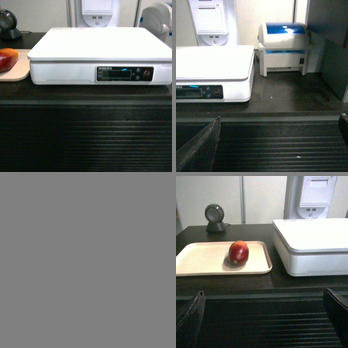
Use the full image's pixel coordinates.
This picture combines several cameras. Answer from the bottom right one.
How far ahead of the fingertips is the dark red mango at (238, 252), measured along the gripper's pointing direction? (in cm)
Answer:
29.4 cm
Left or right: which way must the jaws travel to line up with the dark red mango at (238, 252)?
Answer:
left
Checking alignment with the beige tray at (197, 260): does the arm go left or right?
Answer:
left
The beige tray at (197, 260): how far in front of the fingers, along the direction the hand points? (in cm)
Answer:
34.2 cm
